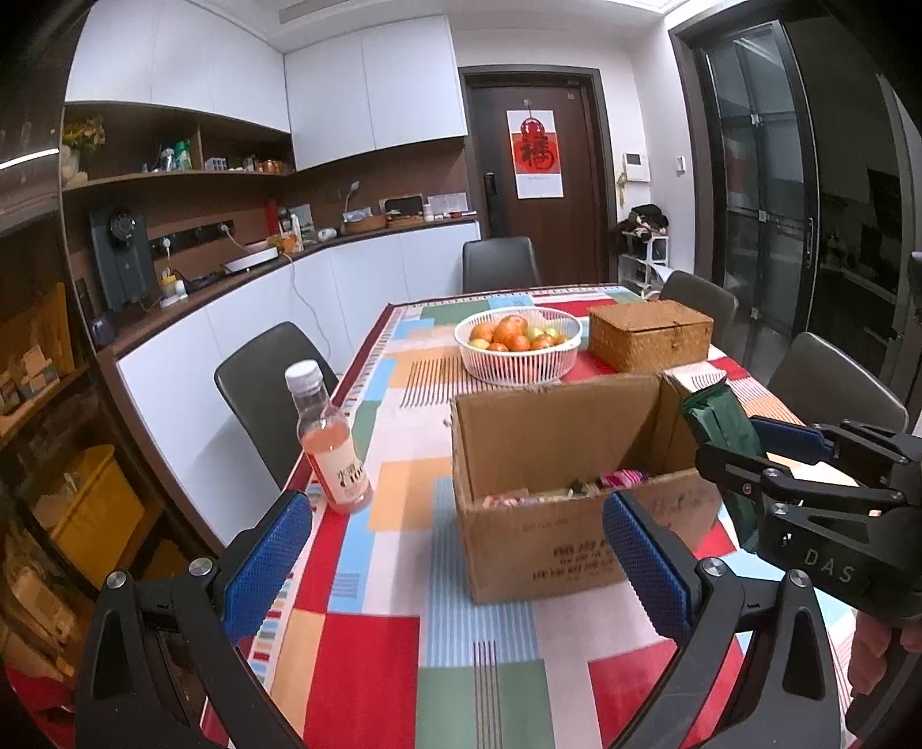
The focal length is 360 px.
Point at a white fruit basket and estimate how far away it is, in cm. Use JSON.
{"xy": [545, 365], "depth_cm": 61.4}
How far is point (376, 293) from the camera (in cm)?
204.1
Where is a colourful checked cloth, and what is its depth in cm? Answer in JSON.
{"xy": [373, 646], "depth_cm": 26.4}
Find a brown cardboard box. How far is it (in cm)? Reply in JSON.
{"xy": [545, 438], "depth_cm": 36.7}
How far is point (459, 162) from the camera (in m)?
1.902
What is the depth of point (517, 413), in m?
0.351
